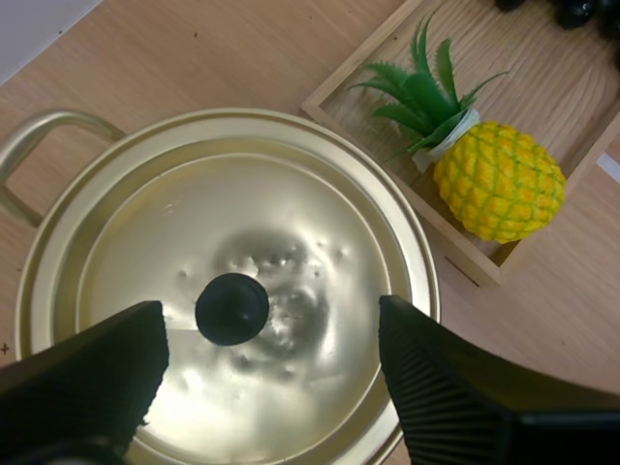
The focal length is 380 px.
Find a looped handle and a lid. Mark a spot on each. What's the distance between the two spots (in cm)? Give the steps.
Looped handle: pixel (39, 136), depth ≈ 13.9 cm
Lid: pixel (320, 223), depth ≈ 16.5 cm
Offset across the image ≈ 11.0 cm
Depth offset = 16.5 - 13.9 = 2.6 cm
Straight-line distance = sqrt(offset across the image^2 + depth offset^2) = sqrt(11.0^2 + 2.6^2) = 11.3 cm
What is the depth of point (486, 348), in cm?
24.1
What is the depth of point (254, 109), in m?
0.163
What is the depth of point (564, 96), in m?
0.261
